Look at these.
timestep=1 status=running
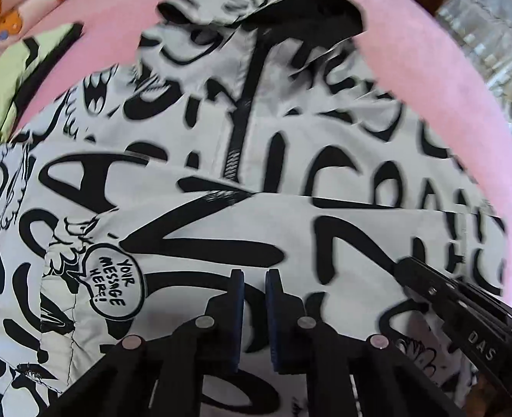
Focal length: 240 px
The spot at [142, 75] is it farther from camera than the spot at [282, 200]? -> Yes.
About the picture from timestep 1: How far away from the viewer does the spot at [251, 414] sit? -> 10.4 centimeters.
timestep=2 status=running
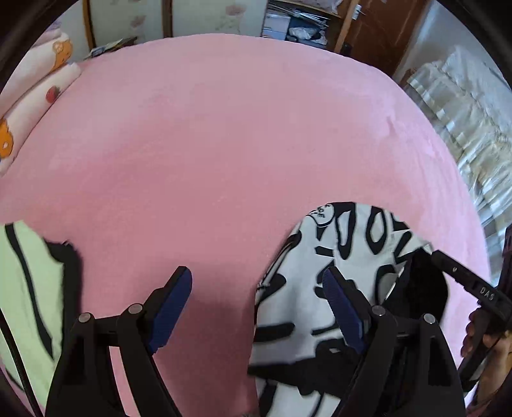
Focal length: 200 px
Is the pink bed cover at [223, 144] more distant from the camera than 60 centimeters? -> No.
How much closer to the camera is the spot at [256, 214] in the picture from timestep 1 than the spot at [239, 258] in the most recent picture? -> 6.3 centimeters.
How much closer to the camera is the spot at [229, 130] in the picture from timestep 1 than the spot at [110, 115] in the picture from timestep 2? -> 12.2 centimeters.
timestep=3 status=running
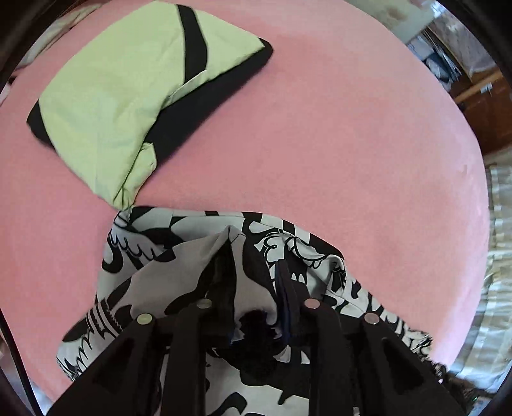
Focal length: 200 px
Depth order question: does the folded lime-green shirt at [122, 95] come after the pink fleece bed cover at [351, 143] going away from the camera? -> No.
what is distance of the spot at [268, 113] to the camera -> 21.4 centimeters.
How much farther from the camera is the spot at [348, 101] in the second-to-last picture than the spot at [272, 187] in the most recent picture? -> 20.8 centimeters.
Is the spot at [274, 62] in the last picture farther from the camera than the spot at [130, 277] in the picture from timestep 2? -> Yes.
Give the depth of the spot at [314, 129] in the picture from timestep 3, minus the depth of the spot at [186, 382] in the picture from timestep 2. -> 7.7 centimeters.
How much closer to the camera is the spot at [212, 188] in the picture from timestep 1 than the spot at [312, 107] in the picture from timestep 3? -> 6.9 centimeters.
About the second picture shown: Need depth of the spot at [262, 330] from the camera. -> 15.8 centimeters.
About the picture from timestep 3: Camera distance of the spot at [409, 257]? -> 21.7 centimeters.
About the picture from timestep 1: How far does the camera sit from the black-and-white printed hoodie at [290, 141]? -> 18.3 centimeters.
